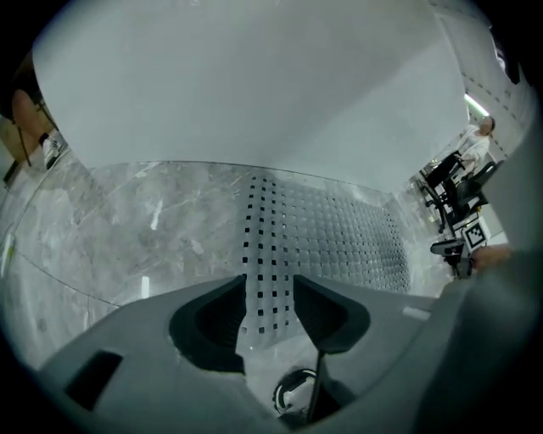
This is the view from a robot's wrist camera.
How far is the surface at x=306, y=266 from me, looking through this camera? Write numbers in words.
twenty-six centimetres

distance camera the surface at x=353, y=210
Write numbers in words.
thirty-eight centimetres

Find the mat and give the pixel.
x=322, y=238

